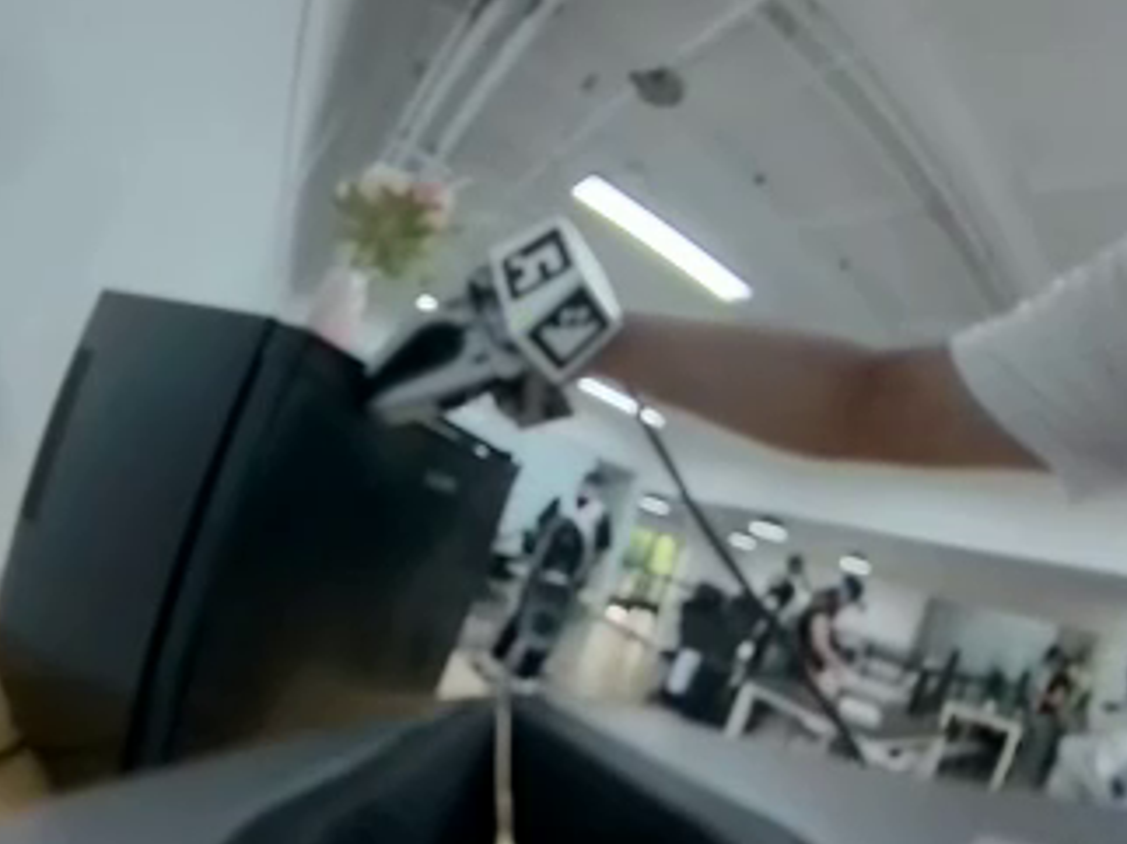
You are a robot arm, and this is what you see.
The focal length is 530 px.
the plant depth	0.60 m
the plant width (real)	0.12 m
